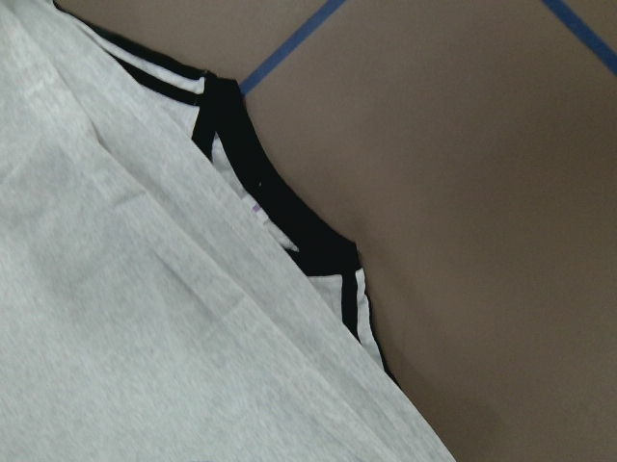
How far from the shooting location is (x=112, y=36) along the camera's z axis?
37.2cm

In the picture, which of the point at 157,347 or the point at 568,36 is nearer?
the point at 568,36

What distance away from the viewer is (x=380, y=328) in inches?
12.81

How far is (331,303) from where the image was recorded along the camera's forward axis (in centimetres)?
32.9

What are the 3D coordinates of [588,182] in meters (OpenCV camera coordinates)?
(0.187, -0.032, 0.299)

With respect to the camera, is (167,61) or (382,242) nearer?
(382,242)

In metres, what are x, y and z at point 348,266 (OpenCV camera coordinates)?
(0.029, 0.027, 0.328)

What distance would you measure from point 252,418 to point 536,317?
0.220 metres

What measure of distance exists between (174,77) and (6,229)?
201 millimetres

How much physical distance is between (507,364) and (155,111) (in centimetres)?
32.8

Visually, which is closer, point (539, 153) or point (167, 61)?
point (539, 153)

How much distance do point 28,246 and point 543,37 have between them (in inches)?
17.13

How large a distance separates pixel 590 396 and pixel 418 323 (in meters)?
0.120

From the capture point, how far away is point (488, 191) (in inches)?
12.25

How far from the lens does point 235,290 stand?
34.5 cm

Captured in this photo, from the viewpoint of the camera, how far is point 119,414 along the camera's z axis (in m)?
0.364

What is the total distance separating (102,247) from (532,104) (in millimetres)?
343

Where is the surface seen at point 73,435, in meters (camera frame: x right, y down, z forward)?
(-0.198, 0.173, 0.373)

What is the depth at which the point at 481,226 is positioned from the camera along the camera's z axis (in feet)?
1.024

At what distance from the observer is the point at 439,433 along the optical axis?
1.037ft

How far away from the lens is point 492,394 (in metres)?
0.309
